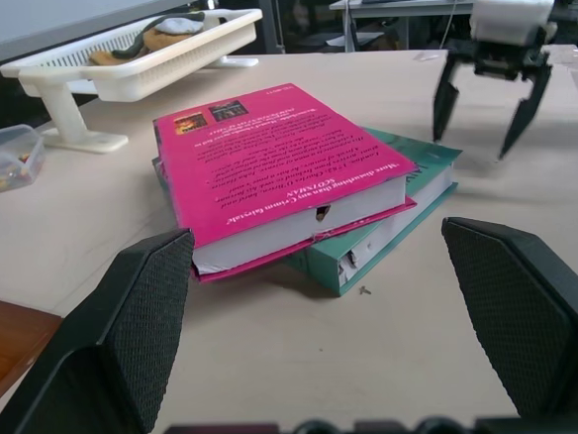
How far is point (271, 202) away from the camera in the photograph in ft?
0.80

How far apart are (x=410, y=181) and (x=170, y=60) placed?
399 mm

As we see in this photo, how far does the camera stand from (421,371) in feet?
0.63

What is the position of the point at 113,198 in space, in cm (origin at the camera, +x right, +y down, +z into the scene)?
(-17.4, -1.8, 38.3)

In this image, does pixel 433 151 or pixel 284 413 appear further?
pixel 433 151

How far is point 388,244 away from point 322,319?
75mm

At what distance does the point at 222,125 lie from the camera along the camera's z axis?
0.36 meters

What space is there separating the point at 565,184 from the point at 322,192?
20.3cm

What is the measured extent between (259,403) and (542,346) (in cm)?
15.3

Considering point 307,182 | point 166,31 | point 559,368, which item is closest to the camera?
point 559,368

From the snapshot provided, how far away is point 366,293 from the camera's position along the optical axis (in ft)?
0.77

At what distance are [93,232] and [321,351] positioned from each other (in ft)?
0.78

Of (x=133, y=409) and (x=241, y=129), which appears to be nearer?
(x=133, y=409)

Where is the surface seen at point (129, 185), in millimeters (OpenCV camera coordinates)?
(-165, -32, 400)

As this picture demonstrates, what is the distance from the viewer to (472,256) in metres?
0.09

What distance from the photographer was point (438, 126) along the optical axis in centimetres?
34.6

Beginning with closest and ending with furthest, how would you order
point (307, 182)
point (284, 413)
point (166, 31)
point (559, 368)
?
point (559, 368), point (284, 413), point (307, 182), point (166, 31)

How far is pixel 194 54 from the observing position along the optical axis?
57.4 cm

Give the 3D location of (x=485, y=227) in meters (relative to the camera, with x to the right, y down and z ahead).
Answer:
(0.044, 0.002, 0.088)

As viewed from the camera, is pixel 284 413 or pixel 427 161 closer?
pixel 284 413

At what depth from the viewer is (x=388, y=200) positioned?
0.26 meters

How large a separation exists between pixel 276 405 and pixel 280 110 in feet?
0.85

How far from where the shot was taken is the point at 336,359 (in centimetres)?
20.3
